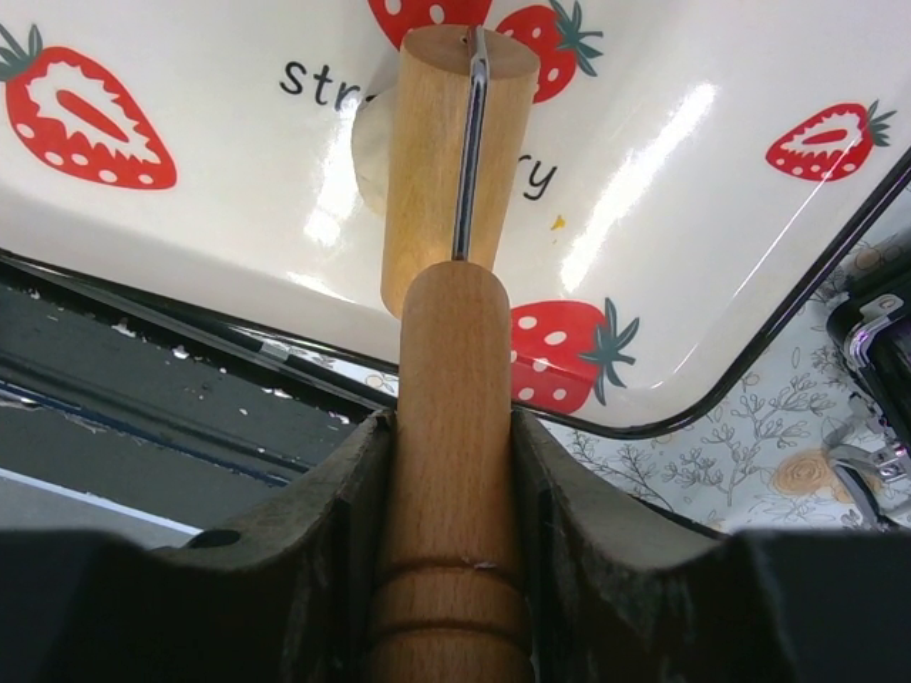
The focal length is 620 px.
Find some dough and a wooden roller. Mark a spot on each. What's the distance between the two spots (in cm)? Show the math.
Dough: pixel (375, 114), depth: about 22.0 cm
Wooden roller: pixel (450, 629), depth: about 10.1 cm
Gap across the image: about 13.3 cm
Depth gap = 22.0 - 10.1 = 11.9 cm
Total distance = sqrt(gap across the image^2 + depth gap^2) = sqrt(13.3^2 + 11.9^2) = 17.8 cm
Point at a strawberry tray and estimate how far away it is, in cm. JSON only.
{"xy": [118, 131], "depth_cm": 22.5}
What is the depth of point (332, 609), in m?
0.08
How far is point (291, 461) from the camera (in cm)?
33.4
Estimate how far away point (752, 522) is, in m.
0.39
